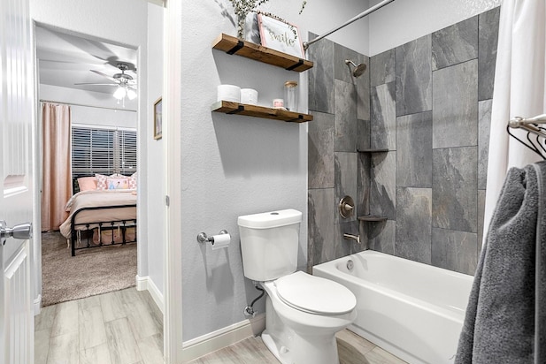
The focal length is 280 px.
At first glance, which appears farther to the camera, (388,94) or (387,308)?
(388,94)

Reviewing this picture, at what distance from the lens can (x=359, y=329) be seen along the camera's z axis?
6.20ft

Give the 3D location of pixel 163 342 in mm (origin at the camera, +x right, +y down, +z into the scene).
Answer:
(-712, 1042, 1832)

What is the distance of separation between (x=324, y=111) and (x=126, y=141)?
5394 mm

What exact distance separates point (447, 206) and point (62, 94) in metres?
6.54

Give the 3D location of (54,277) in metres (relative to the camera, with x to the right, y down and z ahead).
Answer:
(-2.25, 0.99, 2.91)

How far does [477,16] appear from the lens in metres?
1.92

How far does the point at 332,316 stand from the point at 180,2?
188 cm

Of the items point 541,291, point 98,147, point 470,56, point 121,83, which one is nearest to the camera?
point 541,291

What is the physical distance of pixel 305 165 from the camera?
2.18 m

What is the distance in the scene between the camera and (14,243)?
0.85m

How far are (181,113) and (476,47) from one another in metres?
2.02

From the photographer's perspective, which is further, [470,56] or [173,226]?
[470,56]

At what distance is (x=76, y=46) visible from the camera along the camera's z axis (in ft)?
11.6

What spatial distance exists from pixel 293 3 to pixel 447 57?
1.22 meters

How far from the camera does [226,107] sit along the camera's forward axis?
1620 mm

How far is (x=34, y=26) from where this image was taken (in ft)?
7.10

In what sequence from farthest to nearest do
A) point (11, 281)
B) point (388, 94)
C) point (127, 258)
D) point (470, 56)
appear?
point (127, 258), point (388, 94), point (470, 56), point (11, 281)

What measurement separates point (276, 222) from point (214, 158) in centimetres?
55

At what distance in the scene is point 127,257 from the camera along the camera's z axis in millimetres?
3575

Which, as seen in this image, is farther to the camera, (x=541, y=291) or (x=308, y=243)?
(x=308, y=243)

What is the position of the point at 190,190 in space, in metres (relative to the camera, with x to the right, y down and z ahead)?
(-0.49, 0.05, 1.67)

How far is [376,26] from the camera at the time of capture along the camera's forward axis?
8.51 feet
